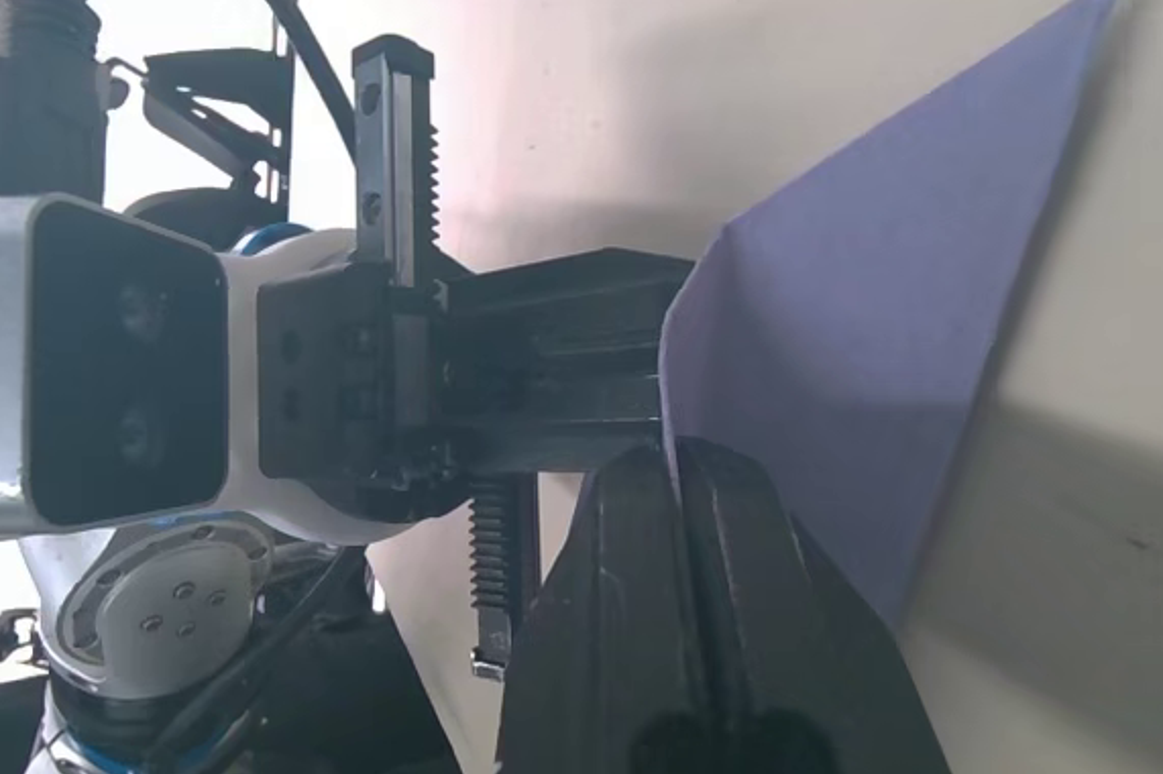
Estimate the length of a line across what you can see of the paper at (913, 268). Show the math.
True size ≈ 3.5 cm
Edge pixels: (751, 211), (1004, 301)
Apparent size = √((1004 − 751)² + (301 − 211)²) = 269 px
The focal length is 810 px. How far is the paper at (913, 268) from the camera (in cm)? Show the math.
Depth = focal length × true size / apparent size = 810 × 3.5 / 269 = 10.5 cm
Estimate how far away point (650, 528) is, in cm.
7.2
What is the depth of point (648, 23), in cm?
16.8
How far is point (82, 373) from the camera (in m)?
0.101
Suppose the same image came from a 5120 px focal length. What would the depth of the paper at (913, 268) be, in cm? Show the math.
Depth = focal length × true size / apparent size = 5120 × 3.5 / 269 = 66.6 cm
